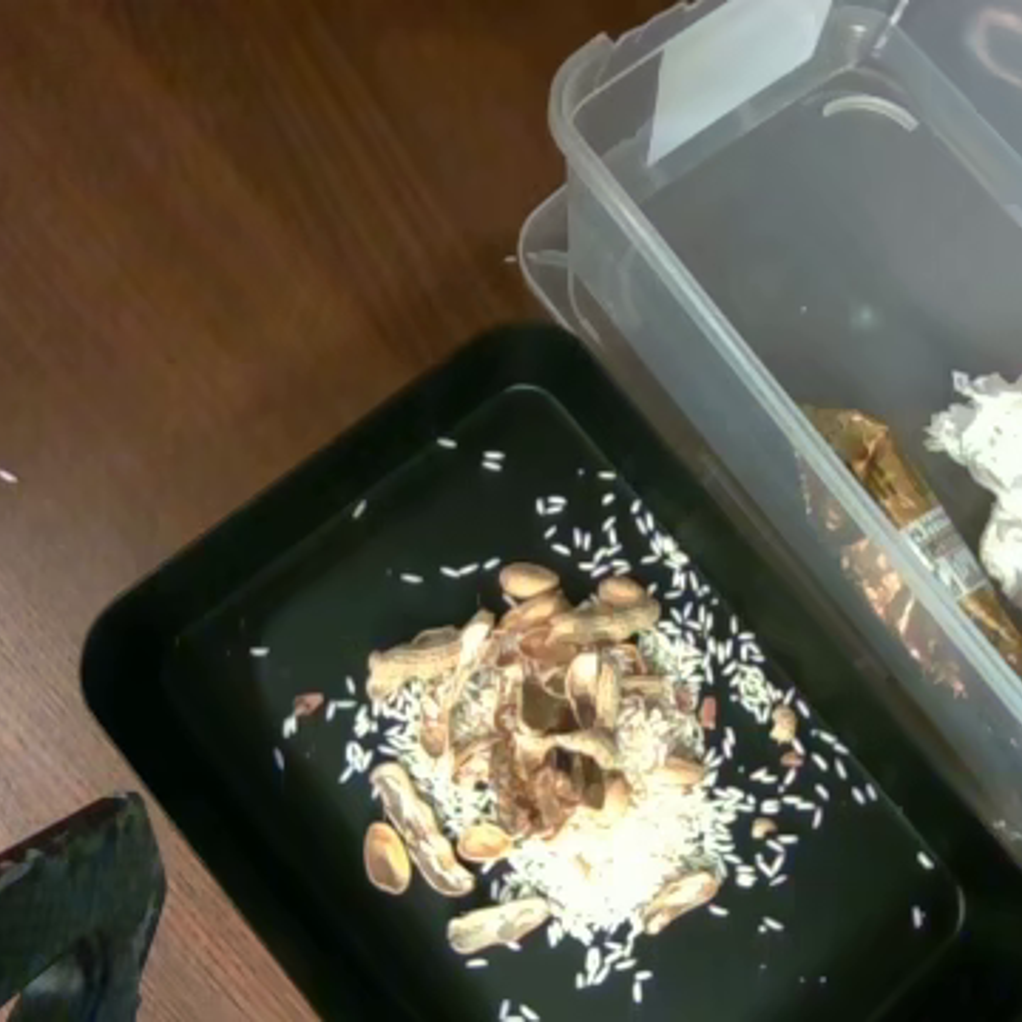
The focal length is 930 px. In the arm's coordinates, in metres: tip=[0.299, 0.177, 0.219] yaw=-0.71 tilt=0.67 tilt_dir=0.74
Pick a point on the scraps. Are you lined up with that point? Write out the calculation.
Scraps: at (540, 745)
Where the gripper would land if it went straight down: (550, 752)
Error right in the picture ≈ -0.003 m
Error up in the picture ≈ 0.002 m
Picture right, in the arm's axes = (cos(yaw), sin(yaw)) = (cos(-0.71), sin(-0.71)) = (0.758, -0.652)
Picture up, in the arm's axes = (-sin(yaw), cos(yaw)) = (0.652, 0.758)
Move = error right * picture right + error up * picture up = -0.003 * (0.758, -0.652) + 0.002 * (0.652, 0.758) = (-0.001, 0.003) m
Goal = tip + move = (0.299, 0.177) + (-0.001, 0.003) = (0.298, 0.180) m
Distance to move = sqrt((-0.001)^2 + 0.003^2) = 0.003 m
Lined up (within 0.02 m)? 0.003 < 0.02, so yes
